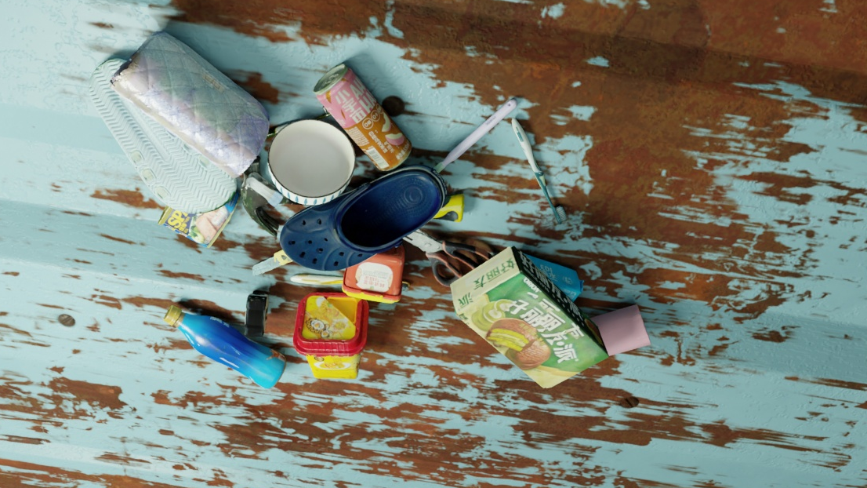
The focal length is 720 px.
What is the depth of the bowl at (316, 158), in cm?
97.5
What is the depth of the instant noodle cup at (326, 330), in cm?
116.4
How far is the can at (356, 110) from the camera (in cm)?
95.1
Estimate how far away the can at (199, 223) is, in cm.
105.8
